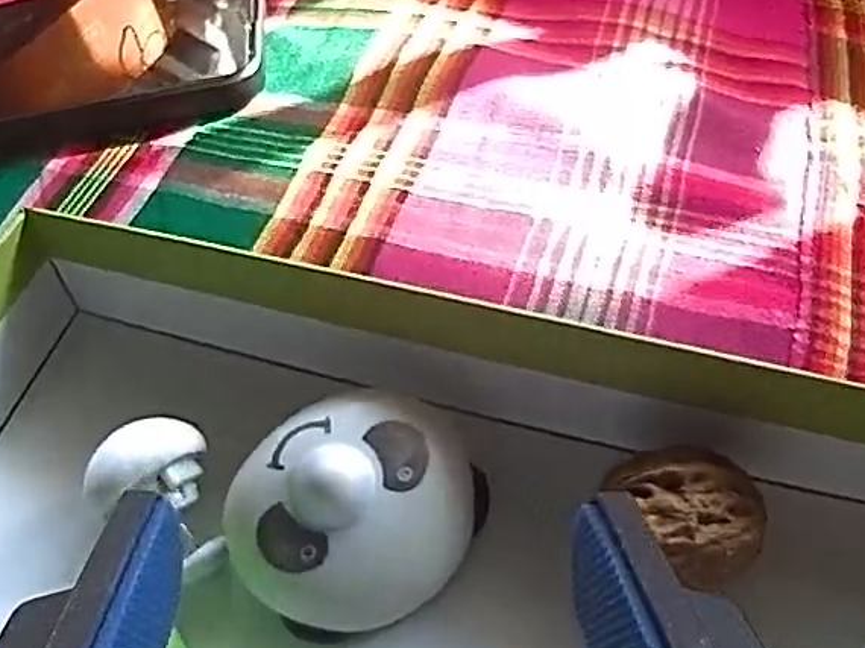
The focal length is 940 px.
camera fixed. does the black phone move left or right to get centred horizontally?
Answer:
Right.
Which direction, right or left, would a robot push the black phone to get it to the white panda toy?
Answer:
Right.
Is the measured width of the white panda toy above 2 cm? (Y/N)
Answer:
Y.
